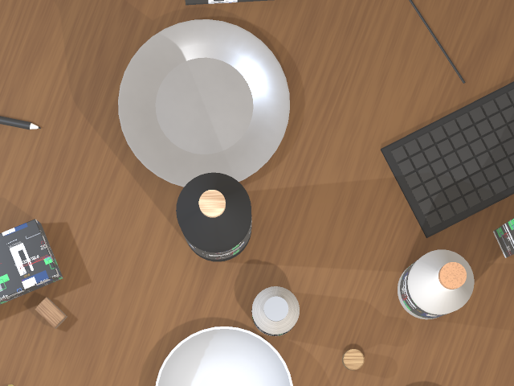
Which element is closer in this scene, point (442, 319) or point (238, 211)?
point (238, 211)

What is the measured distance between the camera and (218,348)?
2.23 m

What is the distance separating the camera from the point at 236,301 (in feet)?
7.40

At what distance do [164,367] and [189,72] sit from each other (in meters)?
0.39

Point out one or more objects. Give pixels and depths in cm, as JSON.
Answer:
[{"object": "bottle", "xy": [275, 311], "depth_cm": 212.0}]

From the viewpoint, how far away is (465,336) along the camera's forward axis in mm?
2252

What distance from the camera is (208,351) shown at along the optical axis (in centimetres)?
223.4

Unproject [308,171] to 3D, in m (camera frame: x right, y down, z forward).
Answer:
(0.067, -0.028, 2.275)

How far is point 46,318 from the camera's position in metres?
2.23

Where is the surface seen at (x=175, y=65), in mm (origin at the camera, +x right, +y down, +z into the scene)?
(-107, -167, 2285)

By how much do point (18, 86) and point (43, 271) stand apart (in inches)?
10.15

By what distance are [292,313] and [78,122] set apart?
390 millimetres

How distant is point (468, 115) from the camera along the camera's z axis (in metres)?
2.27

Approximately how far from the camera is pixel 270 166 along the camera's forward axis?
2.27 meters

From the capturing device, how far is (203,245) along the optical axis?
2030mm

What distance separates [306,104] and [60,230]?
360mm

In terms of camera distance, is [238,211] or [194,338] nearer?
[238,211]
